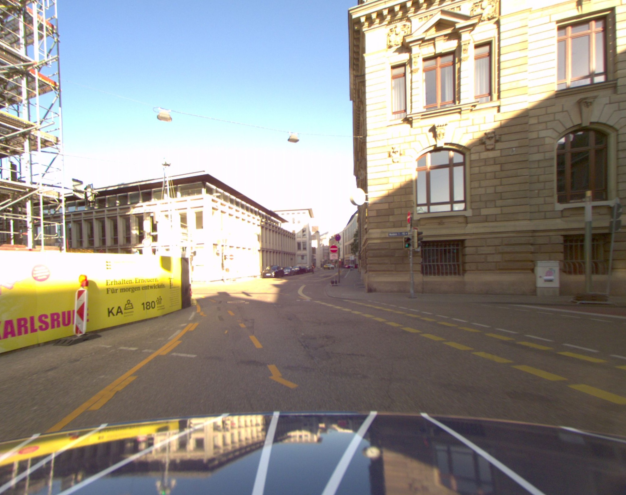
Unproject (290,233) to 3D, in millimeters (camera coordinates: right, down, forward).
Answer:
(-5307, -2916, 63019)

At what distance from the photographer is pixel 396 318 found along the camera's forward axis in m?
8.74

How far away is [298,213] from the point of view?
7148 centimetres

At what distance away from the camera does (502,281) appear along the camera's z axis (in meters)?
14.8

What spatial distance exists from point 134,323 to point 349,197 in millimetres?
11800

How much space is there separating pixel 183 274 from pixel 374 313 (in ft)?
23.3

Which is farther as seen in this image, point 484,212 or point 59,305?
point 484,212

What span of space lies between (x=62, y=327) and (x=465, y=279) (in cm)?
1604

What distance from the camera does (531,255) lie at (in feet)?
47.9

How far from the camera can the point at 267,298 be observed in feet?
47.7

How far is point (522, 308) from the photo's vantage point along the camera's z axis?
11449mm

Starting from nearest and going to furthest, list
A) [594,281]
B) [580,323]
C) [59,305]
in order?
1. [59,305]
2. [580,323]
3. [594,281]

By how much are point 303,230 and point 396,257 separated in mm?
56114

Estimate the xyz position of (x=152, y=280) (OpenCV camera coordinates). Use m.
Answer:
(-5.08, 1.05, 8.42)

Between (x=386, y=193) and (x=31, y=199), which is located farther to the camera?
(x=386, y=193)

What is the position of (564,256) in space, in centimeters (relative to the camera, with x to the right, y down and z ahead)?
(1126, 47, 1469)

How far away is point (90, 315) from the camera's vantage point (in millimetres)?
6217

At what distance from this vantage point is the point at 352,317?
868cm

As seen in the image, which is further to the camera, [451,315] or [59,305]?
[451,315]

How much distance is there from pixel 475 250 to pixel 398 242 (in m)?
3.51

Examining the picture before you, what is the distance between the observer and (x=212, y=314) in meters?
9.98

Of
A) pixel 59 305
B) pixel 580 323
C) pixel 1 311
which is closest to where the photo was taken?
pixel 1 311

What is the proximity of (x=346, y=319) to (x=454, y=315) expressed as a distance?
3617 millimetres
